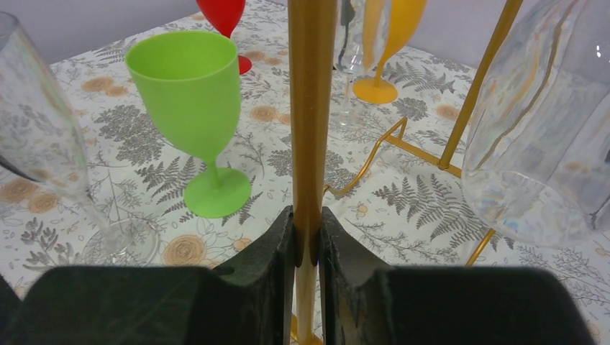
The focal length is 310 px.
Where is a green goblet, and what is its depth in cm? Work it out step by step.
Pixel: (183, 65)
Edges: (171, 32), (244, 203)
Span in the image = √((244 − 171)² + (203 − 32)²) = 186 px
Physical span ≈ 18.2 cm
Distance = focal length × physical span / span in the image = 310 × 18.2 / 186 = 30.3 cm
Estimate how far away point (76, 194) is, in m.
0.229
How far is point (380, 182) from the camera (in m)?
0.379
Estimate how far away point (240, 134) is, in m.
0.429
